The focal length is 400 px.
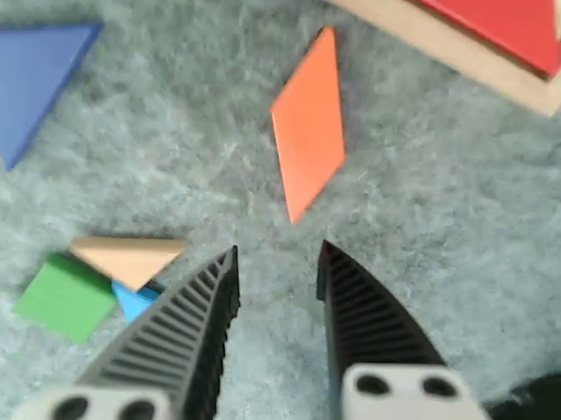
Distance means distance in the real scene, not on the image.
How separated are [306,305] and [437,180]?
8.8 cm

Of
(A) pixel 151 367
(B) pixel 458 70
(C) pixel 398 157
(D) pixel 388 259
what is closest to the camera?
(A) pixel 151 367

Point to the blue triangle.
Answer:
[35,69]

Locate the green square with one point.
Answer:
[62, 296]

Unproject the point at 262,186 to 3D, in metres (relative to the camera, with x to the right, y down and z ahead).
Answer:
(-0.004, -0.008, 0.167)

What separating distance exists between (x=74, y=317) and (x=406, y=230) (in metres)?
0.164

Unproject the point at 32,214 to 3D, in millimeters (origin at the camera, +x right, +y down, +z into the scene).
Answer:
(-104, 4, 175)

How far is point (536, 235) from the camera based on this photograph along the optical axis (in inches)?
7.45

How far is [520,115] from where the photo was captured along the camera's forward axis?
159mm

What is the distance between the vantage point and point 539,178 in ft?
0.569

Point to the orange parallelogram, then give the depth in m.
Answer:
(309,131), 0.154 m

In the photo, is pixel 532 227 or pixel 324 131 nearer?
pixel 324 131

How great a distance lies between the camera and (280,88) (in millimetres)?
149

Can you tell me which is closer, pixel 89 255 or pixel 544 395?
pixel 89 255

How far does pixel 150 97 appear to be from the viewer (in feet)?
0.489

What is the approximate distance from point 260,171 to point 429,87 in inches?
2.83

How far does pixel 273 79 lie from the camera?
0.147 meters

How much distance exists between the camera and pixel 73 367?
234 mm

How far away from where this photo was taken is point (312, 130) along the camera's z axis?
6.05 inches

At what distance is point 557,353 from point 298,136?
20.8 cm
